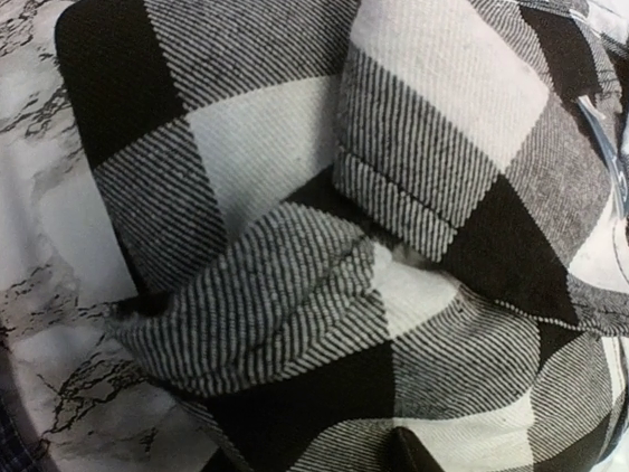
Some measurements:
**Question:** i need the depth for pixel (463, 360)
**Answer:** Depth: 6.2 cm.

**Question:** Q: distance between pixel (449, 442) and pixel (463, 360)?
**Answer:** Just about 2.6 cm.

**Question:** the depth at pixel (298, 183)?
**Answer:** 6.2 cm from the camera.

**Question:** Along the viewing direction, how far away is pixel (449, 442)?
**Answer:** It's about 7.2 cm away.

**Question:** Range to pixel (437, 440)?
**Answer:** It's 7.2 cm away.

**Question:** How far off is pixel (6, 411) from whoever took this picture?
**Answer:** It's roughly 6.8 cm from the lens.

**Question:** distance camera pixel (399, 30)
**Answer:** Roughly 5.4 cm from the viewpoint.

